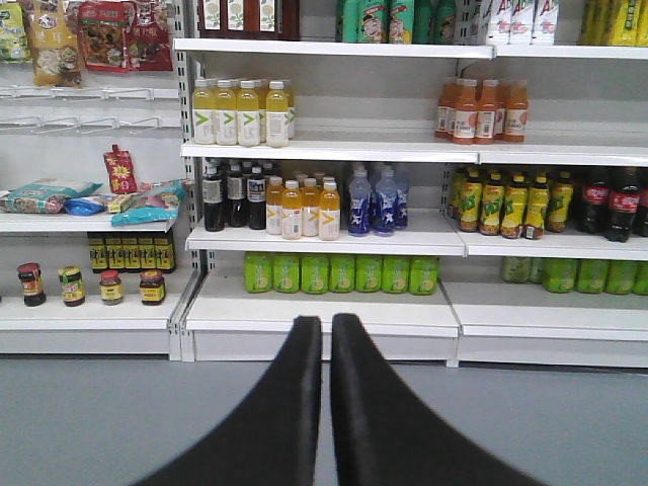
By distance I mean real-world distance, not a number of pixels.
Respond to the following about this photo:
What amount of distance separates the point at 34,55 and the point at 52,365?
1.014 meters

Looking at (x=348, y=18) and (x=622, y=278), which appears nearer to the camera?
(x=348, y=18)

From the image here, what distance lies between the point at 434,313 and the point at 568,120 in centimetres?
81.3

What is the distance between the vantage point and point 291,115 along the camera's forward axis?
5.123ft

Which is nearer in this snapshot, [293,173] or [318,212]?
[318,212]

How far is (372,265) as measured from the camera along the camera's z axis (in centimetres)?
172.1

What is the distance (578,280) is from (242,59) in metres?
1.398

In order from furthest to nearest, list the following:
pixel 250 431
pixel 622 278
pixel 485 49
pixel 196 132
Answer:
pixel 622 278, pixel 196 132, pixel 485 49, pixel 250 431

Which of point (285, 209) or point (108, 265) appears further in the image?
point (108, 265)

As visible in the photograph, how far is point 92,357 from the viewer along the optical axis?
1.683 m

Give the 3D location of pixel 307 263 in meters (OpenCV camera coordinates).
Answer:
(-0.048, 0.130, 1.722)

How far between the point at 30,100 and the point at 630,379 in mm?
2202

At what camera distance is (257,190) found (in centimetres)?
161.6

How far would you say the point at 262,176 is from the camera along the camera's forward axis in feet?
5.323

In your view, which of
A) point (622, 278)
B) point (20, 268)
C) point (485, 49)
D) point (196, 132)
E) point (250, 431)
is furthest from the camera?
point (622, 278)

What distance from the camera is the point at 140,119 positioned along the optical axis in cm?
175.8

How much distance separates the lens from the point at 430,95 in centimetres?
172.4

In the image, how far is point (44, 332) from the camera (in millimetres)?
1606

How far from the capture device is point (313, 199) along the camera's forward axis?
1564 millimetres

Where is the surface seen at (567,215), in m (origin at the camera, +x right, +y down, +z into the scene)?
(0.848, -0.038, 1.732)

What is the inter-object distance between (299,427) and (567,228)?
1853mm

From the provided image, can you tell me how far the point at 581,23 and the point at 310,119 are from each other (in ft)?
3.064

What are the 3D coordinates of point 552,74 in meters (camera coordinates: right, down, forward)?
(0.771, -0.507, 1.680)
